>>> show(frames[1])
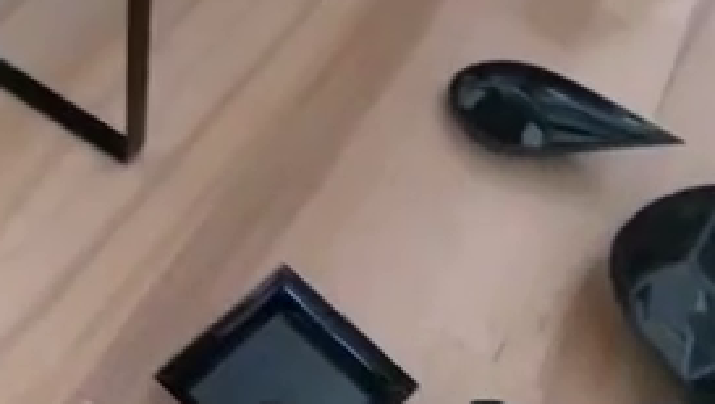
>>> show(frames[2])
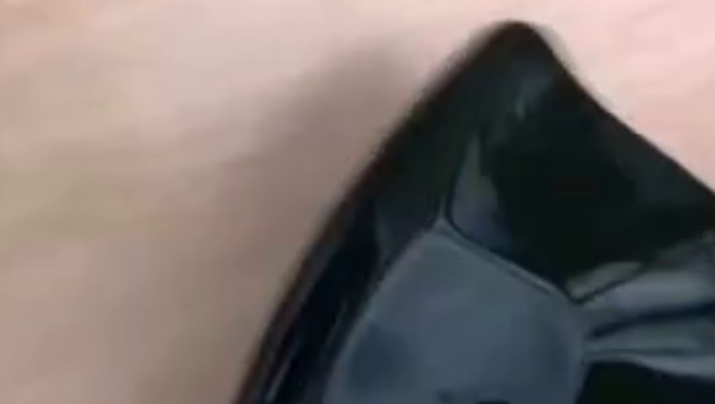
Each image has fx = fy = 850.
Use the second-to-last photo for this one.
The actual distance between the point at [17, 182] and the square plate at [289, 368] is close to 11.9 cm.
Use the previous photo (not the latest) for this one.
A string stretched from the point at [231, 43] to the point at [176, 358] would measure 15.2 cm.
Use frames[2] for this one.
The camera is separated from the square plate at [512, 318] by 10.4 cm.
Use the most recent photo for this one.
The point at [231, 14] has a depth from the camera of 11.8 cm.
